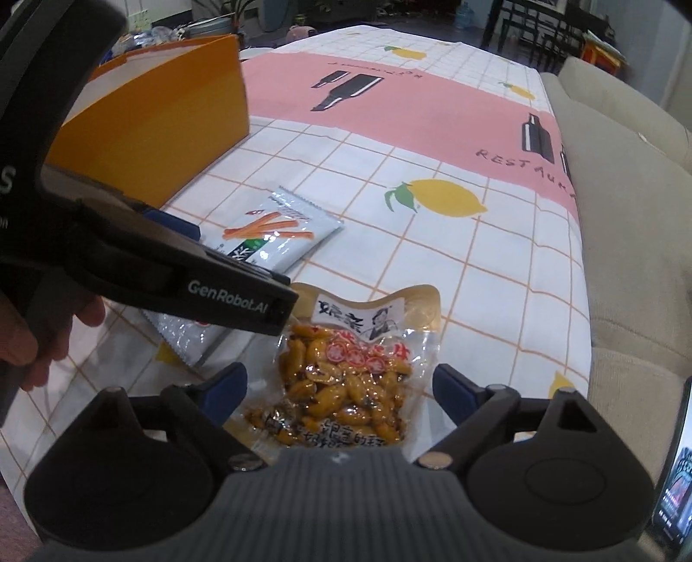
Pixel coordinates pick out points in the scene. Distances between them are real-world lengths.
distance from the spot at pixel (x=368, y=268) to the spot at pixel (x=307, y=298): 0.059 m.
closer one (the spot at pixel (x=346, y=518), the spot at pixel (x=307, y=298)): The spot at pixel (x=346, y=518).
measured depth of the spot at pixel (x=410, y=65): 0.469 m.
